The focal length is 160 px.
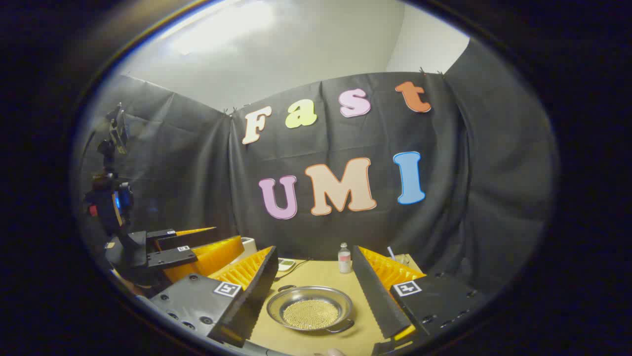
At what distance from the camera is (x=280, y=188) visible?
3.078 feet

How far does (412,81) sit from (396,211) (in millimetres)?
981

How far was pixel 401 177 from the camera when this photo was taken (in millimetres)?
750

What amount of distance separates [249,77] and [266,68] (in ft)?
0.646

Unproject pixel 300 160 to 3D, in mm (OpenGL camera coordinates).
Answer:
(-93, 142, -903)

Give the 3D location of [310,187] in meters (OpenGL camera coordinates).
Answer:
(-0.035, -0.032, -0.884)

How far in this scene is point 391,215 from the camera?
76.2cm

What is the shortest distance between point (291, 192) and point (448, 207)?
947 mm

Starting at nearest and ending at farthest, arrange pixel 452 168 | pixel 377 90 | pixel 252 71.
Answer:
pixel 452 168 < pixel 377 90 < pixel 252 71

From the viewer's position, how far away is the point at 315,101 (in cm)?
88.5

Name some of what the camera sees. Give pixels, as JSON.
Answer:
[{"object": "pot", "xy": [309, 309]}]

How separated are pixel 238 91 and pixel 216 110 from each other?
0.380 metres

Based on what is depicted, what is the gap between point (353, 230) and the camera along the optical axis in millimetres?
815

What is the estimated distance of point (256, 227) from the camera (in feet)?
3.245

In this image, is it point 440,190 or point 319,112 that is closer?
point 440,190

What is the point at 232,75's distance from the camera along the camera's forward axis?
112.5cm

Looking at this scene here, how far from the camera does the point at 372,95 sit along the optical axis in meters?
0.790
